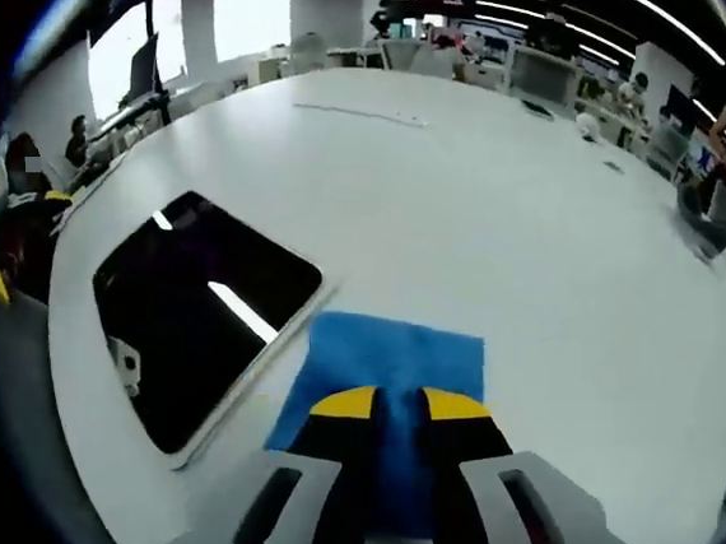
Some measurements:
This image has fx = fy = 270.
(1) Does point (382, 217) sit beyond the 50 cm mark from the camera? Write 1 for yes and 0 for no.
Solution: 0
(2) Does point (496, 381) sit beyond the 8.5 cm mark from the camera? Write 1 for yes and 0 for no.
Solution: 1
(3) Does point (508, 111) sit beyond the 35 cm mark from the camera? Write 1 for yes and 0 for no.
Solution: 1
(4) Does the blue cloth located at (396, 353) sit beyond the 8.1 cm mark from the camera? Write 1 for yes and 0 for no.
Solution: 1
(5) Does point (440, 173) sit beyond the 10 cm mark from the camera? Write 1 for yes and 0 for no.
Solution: 1
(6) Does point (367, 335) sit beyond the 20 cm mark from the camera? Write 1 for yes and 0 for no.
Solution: 0
